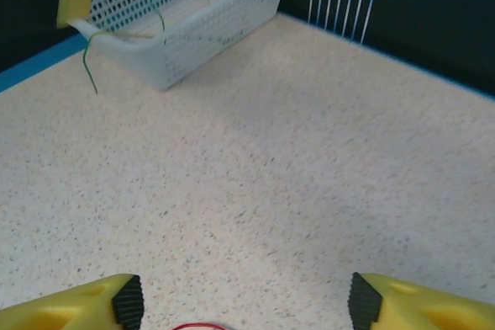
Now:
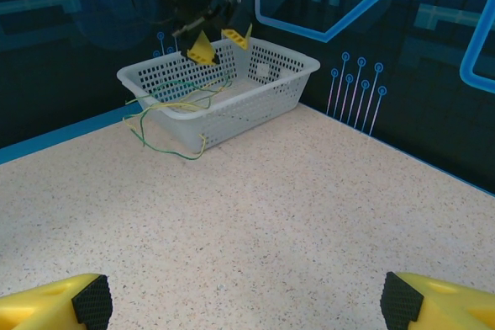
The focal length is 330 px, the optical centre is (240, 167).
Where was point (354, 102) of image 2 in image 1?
[341, 2]
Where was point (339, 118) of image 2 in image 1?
[324, 26]
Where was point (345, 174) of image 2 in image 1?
[333, 99]
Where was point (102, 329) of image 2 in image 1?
on the gripper
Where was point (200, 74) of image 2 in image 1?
out of view
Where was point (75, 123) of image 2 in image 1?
[7, 69]
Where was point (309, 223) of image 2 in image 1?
[292, 166]
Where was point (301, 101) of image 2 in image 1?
[279, 8]
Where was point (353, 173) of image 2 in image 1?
[342, 97]
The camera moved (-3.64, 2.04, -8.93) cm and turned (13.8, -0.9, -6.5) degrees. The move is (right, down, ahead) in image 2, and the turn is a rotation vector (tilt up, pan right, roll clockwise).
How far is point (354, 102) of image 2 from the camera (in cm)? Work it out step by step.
In image 1: (341, 2)
Lens distortion: small
With the camera's turn undone = (341, 2) rotated by (-13.8, 0.9, 6.5) degrees = (351, 103)
Parallax in x = 351 - 354 = -3 px, too small to triangulate
Estimated depth ≈ 66.7 cm
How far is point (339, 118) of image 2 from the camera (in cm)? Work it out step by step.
In image 1: (324, 26)
Lens distortion: small
With the camera's turn undone = (324, 26) rotated by (-13.8, 0.9, 6.5) degrees = (334, 122)
Parallax in x = 334 - 339 = -5 px, too small to triangulate
Estimated depth ≈ 71.3 cm
